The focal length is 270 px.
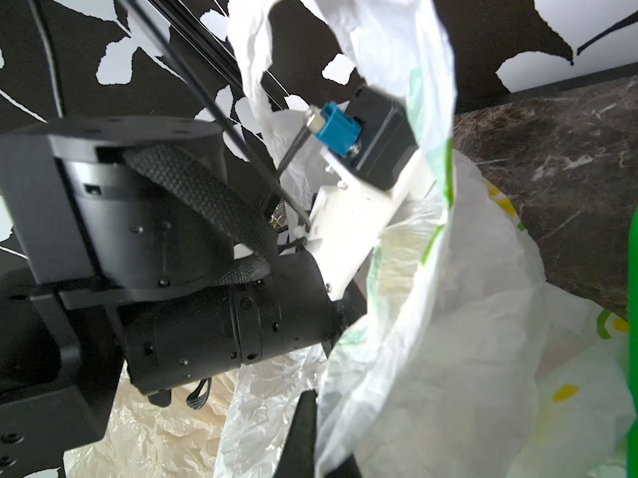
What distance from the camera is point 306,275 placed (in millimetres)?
149

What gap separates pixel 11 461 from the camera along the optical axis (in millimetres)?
107

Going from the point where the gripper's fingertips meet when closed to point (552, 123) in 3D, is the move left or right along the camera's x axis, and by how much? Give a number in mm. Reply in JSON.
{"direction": "right", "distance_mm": 236}

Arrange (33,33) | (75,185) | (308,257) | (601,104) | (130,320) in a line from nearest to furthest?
(75,185) < (130,320) < (308,257) < (601,104) < (33,33)

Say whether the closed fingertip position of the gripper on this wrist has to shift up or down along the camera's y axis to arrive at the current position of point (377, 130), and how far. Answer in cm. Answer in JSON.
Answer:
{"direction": "up", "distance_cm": 9.2}

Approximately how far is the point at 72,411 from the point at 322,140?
0.147m

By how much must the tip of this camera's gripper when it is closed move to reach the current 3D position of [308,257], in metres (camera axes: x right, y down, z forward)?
(-0.010, -0.043, 0.062)

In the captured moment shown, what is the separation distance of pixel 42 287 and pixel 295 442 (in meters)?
0.110

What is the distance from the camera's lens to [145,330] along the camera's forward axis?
0.120 m

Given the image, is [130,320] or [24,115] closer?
[130,320]

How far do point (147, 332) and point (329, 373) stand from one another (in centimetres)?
9.0

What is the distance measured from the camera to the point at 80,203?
9.3cm

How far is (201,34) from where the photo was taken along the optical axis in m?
0.543

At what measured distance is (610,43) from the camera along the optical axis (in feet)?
0.899

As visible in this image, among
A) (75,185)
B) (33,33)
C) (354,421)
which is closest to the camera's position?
(354,421)

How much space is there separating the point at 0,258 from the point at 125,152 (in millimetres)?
583

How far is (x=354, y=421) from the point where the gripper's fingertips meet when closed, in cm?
2.8

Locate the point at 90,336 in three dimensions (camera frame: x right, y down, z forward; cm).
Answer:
(-10.0, 4.0, 11.5)

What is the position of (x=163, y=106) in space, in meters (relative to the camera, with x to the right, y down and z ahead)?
(-0.312, -0.247, 0.537)

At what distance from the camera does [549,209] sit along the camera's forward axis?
0.246 meters

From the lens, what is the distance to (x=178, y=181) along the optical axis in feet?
0.298

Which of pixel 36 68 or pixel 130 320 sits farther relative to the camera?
pixel 36 68

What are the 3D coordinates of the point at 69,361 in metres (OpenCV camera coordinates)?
(-0.105, 0.048, 0.110)

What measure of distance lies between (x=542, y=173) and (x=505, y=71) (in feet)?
0.512

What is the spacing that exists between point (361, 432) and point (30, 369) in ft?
0.459

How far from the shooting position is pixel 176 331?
12.4 centimetres

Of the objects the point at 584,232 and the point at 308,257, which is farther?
the point at 584,232
